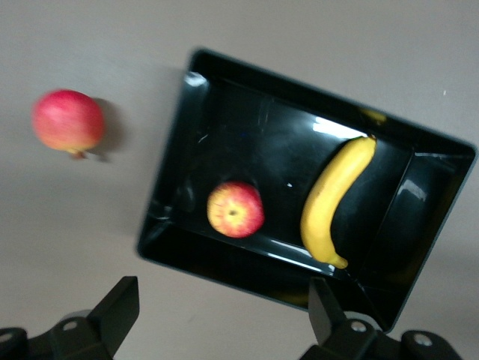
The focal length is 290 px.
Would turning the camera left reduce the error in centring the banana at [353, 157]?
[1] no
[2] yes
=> 1
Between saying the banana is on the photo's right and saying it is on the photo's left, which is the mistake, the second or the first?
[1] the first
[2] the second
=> 2
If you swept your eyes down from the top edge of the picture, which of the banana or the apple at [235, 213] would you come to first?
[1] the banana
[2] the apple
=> 1
